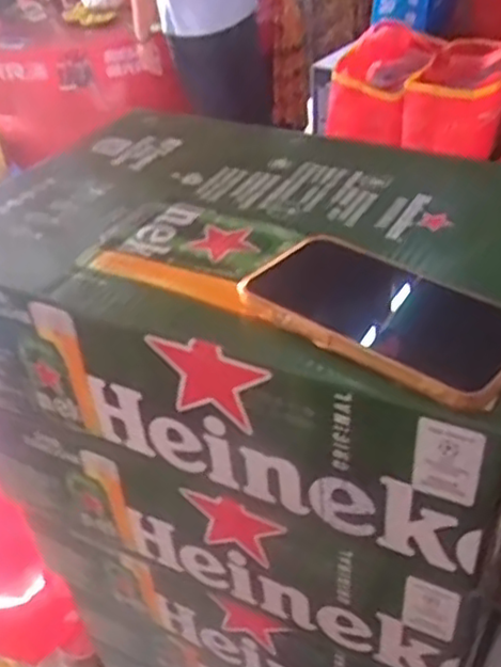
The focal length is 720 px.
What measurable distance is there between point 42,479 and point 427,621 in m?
0.308

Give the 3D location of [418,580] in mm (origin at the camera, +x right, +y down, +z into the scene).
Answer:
(95, 139, 392)

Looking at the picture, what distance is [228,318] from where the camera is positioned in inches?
15.64

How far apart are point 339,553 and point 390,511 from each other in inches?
2.41

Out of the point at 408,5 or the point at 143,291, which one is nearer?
the point at 143,291

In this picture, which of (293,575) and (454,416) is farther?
(293,575)

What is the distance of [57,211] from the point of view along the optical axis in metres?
0.517

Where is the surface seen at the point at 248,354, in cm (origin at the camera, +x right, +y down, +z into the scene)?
(-0.1, 1.1, 37.0)

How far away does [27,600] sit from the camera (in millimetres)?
823

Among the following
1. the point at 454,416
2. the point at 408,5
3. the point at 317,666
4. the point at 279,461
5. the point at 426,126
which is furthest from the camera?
the point at 408,5

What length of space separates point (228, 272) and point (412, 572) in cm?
20.5

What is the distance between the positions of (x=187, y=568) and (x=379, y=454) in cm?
22.9

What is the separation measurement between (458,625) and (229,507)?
15.5 centimetres

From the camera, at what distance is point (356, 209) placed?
48.3 centimetres

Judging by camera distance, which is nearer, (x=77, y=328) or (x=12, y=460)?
(x=77, y=328)

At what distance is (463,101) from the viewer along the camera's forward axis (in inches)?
40.38

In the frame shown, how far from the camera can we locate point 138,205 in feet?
1.676

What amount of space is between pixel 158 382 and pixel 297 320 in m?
0.093

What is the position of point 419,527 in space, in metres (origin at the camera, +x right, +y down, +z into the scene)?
(0.088, 0.102, 0.365)

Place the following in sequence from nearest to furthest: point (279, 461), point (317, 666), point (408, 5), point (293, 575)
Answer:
point (279, 461) < point (293, 575) < point (317, 666) < point (408, 5)

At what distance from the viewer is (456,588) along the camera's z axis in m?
0.379

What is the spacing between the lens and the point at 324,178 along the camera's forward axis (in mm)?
527

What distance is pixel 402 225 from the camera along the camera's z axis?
465 mm
